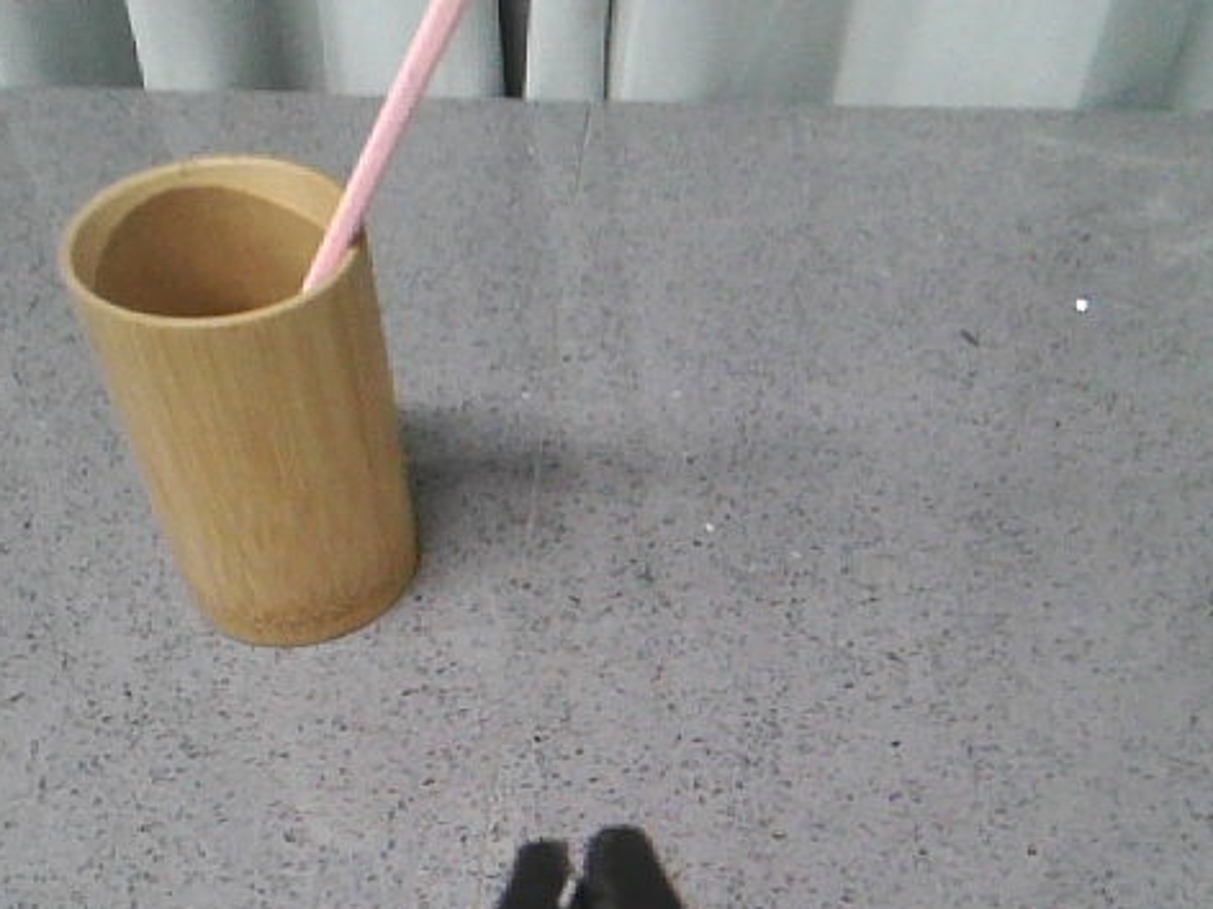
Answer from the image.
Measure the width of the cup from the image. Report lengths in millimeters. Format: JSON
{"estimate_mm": 74}

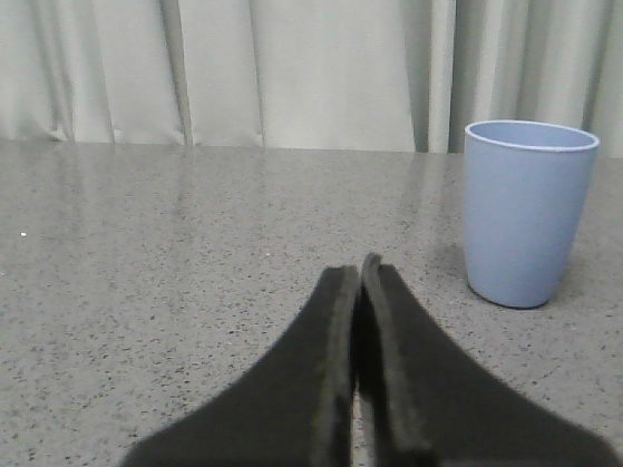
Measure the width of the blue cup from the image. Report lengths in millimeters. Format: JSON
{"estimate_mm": 67}

